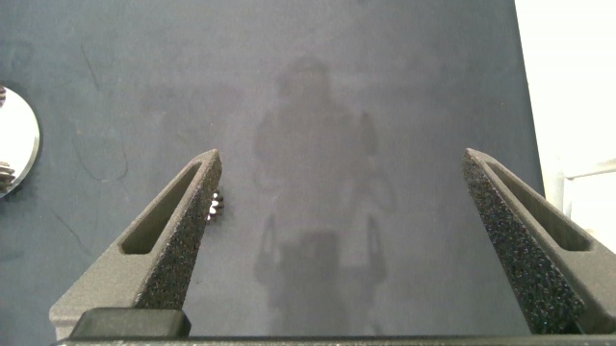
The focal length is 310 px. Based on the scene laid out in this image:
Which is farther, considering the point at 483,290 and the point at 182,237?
the point at 483,290

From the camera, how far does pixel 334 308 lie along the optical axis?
0.318 meters

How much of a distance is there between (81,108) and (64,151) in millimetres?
51

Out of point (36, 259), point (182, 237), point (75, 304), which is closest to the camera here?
point (75, 304)

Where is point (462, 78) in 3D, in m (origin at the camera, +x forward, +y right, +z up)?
(0.365, 0.176, 0.112)

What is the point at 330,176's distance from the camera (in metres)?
0.340

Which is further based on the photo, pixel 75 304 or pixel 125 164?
pixel 125 164

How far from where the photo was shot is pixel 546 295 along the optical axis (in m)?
0.076

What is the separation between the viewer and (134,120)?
1.120 ft

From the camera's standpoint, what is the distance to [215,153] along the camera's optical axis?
0.392ft

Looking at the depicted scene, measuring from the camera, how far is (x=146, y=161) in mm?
335

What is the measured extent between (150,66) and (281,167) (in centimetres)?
19.0

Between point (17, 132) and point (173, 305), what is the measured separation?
0.376m

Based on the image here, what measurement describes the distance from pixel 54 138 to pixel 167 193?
0.340m

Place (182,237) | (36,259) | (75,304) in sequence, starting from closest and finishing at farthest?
(75,304)
(182,237)
(36,259)

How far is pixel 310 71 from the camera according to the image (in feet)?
1.178

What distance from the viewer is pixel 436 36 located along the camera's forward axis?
1.223 feet

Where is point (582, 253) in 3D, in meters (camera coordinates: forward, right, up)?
(0.074, 0.064, -0.019)

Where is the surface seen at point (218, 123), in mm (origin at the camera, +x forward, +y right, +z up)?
(345, -103, 55)

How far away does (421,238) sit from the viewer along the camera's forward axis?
33.3cm

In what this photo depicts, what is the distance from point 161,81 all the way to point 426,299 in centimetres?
37.3

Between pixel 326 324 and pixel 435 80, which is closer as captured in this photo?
pixel 326 324

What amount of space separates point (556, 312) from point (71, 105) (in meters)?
0.434
